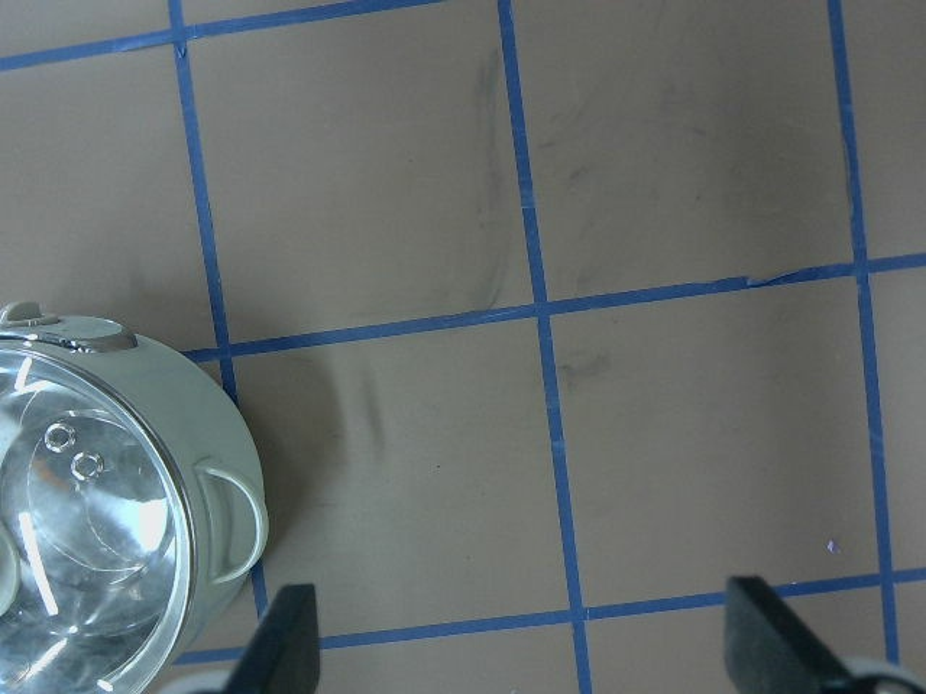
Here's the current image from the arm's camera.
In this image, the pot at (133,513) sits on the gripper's left.
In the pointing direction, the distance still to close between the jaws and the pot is 26.2 cm.
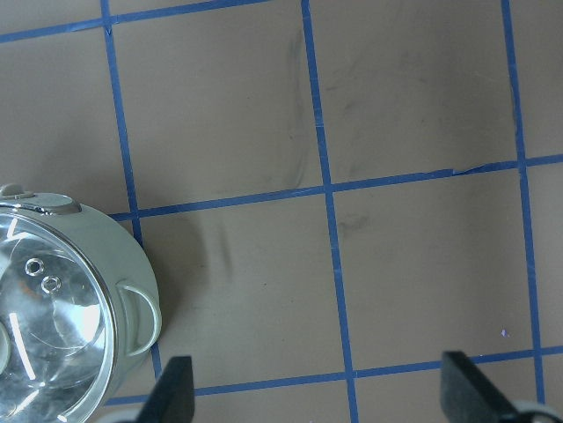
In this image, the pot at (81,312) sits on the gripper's left.
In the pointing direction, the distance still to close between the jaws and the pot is 26.0 cm.
